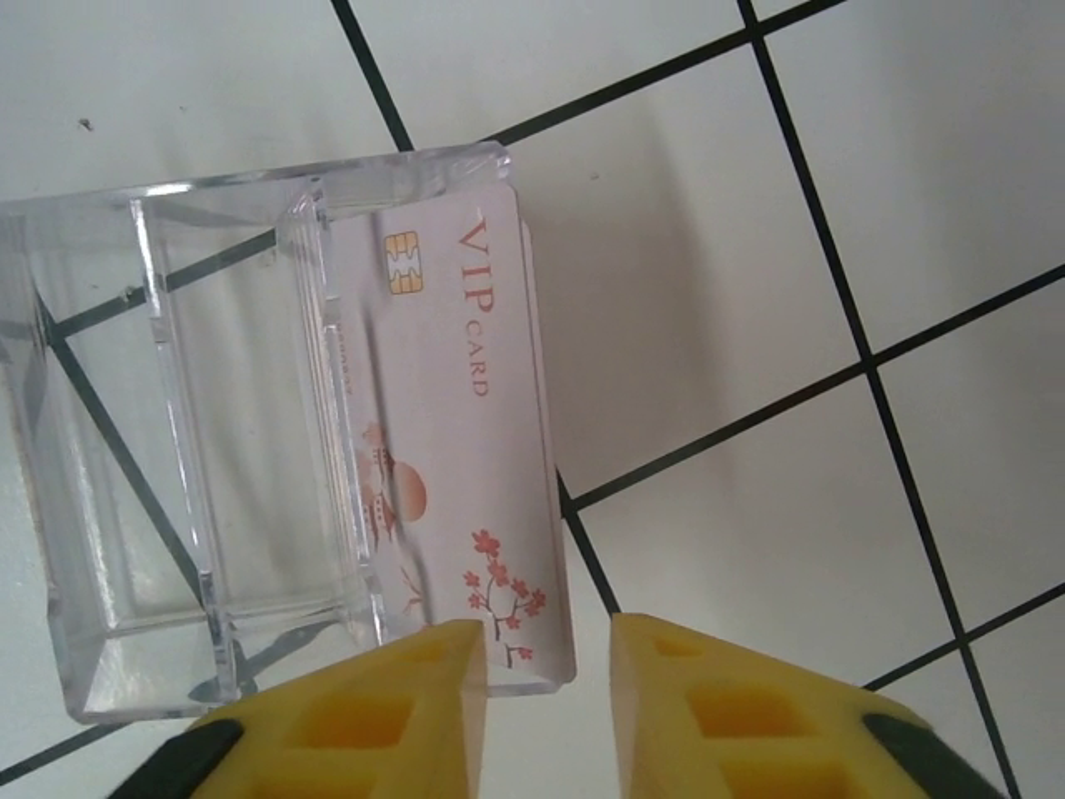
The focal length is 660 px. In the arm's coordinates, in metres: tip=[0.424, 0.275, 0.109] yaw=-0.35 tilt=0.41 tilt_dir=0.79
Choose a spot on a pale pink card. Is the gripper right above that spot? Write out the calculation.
Pale pink card: at (456, 435)
Spot straight below the gripper: (516, 577)
Gap right in the picture ≈ -0.011 m
Gap up in the picture ≈ 0.026 m
Picture right, in the arm's axes = (cos(yaw), sin(yaw)) = (cos(-0.35), sin(-0.35)) = (0.939, -0.343)
Picture up, in the arm's axes = (-sin(yaw), cos(yaw)) = (0.343, 0.939)
Move = gap right × picture right + gap up × picture up = -0.011 × (0.939, -0.343) + 0.026 × (0.343, 0.939) = (-0.001, 0.028) m
Target = tip + move = (0.424, 0.275) + (-0.001, 0.028) = (0.423, 0.303) m
Length of the move = √((-0.001)² + 0.028²) = 0.028 m
Lined up (within 0.02 m)? 0.028 ≥ 0.02, so no
